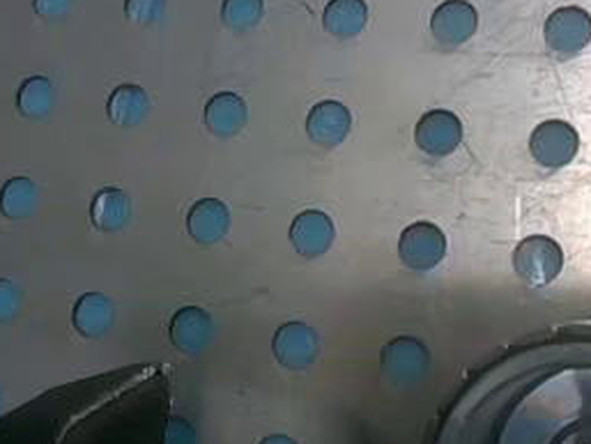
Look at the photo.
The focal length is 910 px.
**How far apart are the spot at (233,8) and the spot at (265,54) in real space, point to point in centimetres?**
Roughly 0.9 cm

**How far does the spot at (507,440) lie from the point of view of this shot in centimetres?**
Roughly 8.8 cm

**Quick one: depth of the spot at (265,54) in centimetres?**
Roughly 12.1 cm

